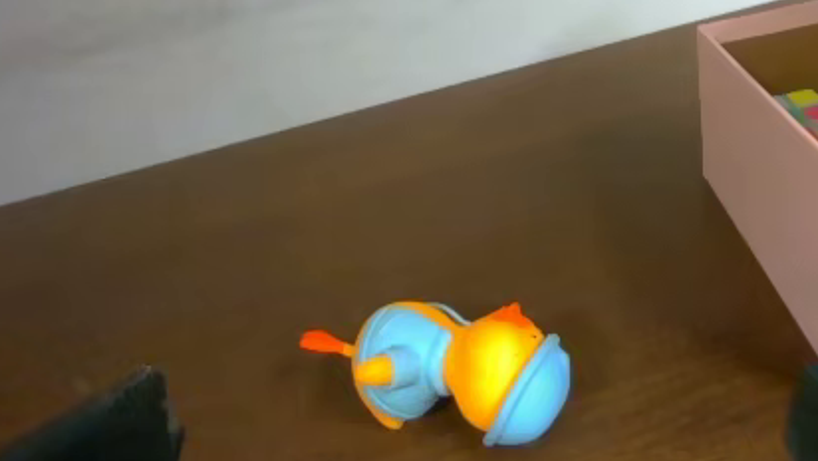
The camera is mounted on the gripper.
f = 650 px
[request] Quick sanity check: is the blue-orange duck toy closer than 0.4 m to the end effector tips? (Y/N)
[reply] Y.
